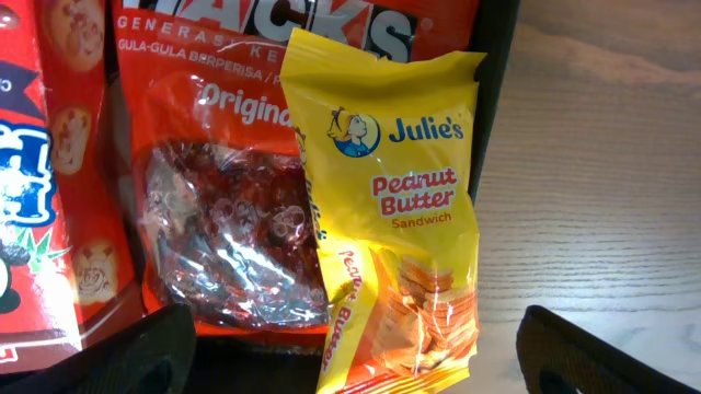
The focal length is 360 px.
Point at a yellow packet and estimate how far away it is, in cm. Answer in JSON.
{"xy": [383, 113], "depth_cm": 9.4}
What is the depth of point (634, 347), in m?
0.300
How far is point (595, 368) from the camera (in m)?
0.066
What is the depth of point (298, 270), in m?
0.130
